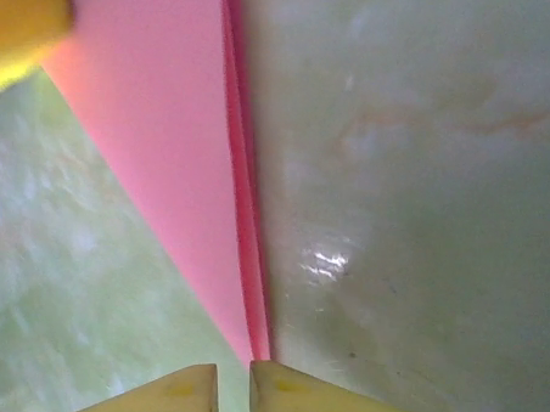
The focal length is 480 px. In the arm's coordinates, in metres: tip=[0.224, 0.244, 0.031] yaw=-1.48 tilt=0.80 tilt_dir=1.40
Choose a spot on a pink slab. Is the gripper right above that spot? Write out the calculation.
Pink slab: at (146, 71)
Going straight down, the gripper lands at: (294, 346)
Offset right in the picture ≈ -0.044 m
Offset up in the picture ≈ 0.061 m
Picture right, in the arm's axes = (cos(yaw), sin(yaw)) = (cos(-1.48), sin(-1.48)) = (0.091, -0.996)
Picture up, in the arm's axes = (-sin(yaw), cos(yaw)) = (0.996, 0.091)
Move = offset right * picture right + offset up * picture up = -0.044 * (0.091, -0.996) + 0.061 * (0.996, 0.091) = (0.057, 0.049) m
New position = tip + move = (0.224, 0.244) + (0.057, 0.049) = (0.281, 0.293) m
Length of the move = sqrt(0.057^2 + 0.049^2) = 0.075 m
Lined up (within 0.02 m)? 0.075 >= 0.02, so no
